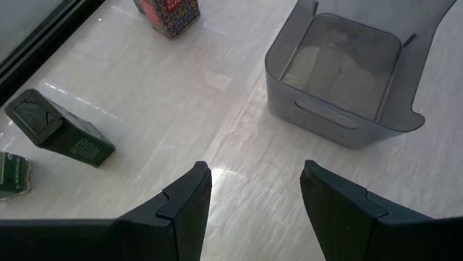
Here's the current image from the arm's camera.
Q1. Which way must the dark boxy spice container located at [58, 131] move to be centred horizontally in the photo, right or left?
A1. Right.

Q2. Lateral alignment with the green-lidded jar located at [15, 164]: which direction should the gripper move?
A2. Left.

